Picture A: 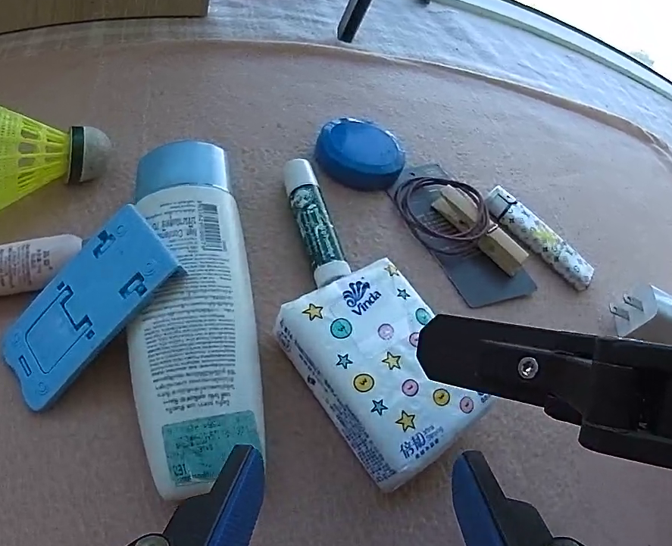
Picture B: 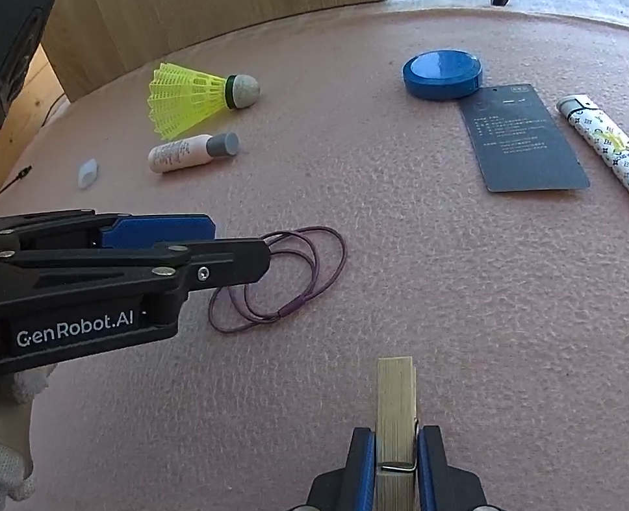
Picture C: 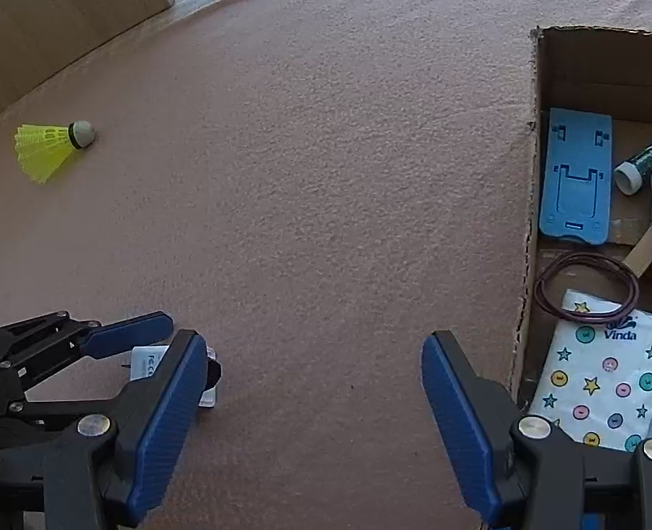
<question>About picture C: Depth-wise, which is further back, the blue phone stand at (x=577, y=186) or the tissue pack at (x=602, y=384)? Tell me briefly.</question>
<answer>Looks like the blue phone stand.</answer>
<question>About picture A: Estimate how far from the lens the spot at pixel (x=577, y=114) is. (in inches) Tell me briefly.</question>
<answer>16.5 inches, roughly.</answer>
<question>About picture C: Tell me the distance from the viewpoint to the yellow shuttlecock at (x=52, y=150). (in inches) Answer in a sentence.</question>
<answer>The yellow shuttlecock at (x=52, y=150) sits about 14.2 inches away.</answer>
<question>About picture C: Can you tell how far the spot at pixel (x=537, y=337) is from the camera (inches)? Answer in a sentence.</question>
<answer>It's roughly 7.1 inches from the lens.</answer>
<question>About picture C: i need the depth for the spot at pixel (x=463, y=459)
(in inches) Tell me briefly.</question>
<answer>3.2 inches.</answer>
